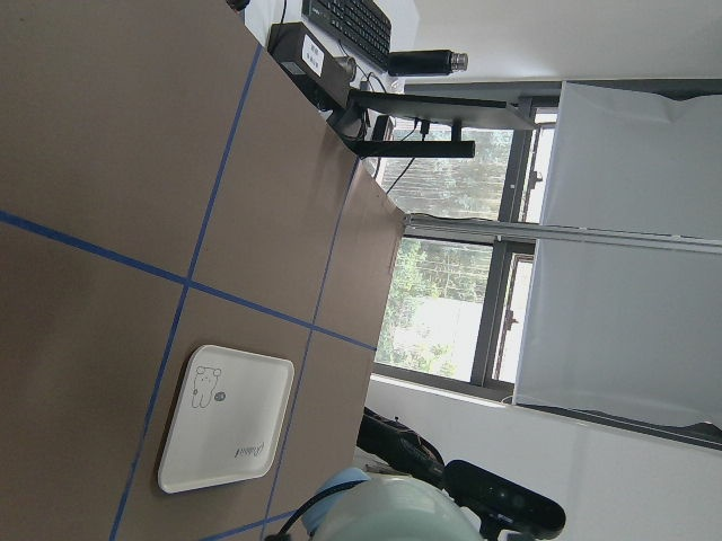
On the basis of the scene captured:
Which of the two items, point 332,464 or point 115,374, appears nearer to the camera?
point 115,374

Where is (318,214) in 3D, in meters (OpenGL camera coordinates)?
(-0.087, 0.119, -1.072)

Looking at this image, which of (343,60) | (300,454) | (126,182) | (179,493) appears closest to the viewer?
(126,182)

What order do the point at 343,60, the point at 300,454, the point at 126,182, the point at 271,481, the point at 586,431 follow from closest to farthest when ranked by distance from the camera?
1. the point at 126,182
2. the point at 271,481
3. the point at 300,454
4. the point at 343,60
5. the point at 586,431

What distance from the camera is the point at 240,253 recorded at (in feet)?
2.82

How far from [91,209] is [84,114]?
10.4 centimetres

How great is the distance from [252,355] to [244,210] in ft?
0.84

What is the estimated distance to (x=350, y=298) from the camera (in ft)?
4.13

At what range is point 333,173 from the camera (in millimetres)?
1102

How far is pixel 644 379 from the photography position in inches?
91.02

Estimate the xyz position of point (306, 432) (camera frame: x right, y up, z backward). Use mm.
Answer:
(-120, -350, -1149)

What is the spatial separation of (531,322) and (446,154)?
153.6cm

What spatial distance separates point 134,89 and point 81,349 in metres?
0.32

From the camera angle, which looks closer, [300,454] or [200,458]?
[200,458]

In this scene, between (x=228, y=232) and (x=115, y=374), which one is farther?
(x=228, y=232)

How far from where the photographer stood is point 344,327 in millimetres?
1257

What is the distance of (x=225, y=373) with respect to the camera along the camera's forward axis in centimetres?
85.6

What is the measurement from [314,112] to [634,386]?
2.02 metres

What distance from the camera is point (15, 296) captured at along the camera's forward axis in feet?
1.75

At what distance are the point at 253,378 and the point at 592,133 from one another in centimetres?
246.0

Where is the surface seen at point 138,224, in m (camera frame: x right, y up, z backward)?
(-0.281, 0.061, -0.661)

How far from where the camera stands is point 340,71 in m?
1.14

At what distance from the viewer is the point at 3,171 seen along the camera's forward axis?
50.6 centimetres
